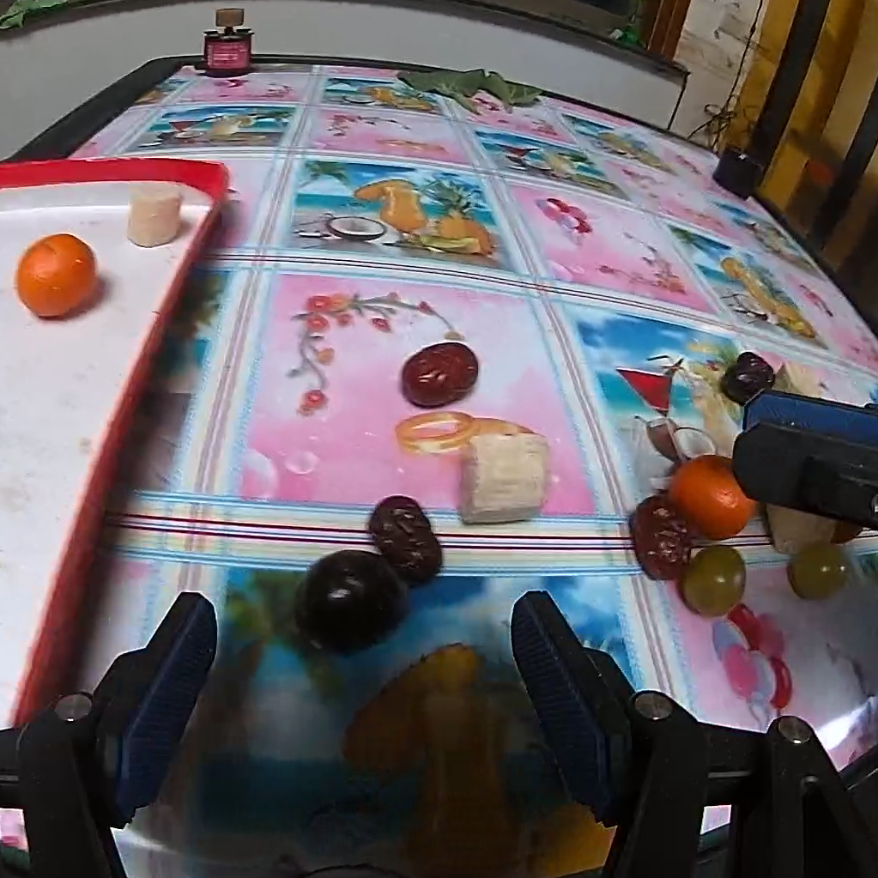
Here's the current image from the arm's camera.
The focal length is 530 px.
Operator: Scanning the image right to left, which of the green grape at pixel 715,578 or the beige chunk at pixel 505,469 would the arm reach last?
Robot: the beige chunk
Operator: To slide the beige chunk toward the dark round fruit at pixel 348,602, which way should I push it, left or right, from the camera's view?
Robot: left
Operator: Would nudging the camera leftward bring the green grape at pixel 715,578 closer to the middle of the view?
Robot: no
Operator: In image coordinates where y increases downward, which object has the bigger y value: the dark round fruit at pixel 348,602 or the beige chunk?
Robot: the dark round fruit
